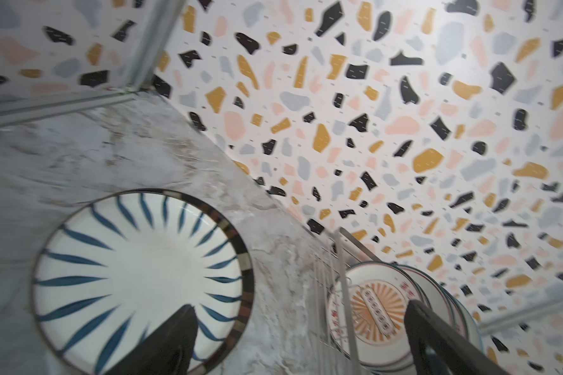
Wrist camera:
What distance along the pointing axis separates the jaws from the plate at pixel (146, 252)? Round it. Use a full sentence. In the pointing direction, the distance still to close between the jaws and the plate at pixel (146, 252) is 12 cm.
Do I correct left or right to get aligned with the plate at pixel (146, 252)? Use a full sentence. Aligning the TCP with the plate at pixel (146, 252) requires a shift to the left.
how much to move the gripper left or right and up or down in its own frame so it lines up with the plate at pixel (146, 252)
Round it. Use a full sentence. The sideways and vertical offset from the gripper's axis to the plate at pixel (146, 252) is 17 cm left and 8 cm down.
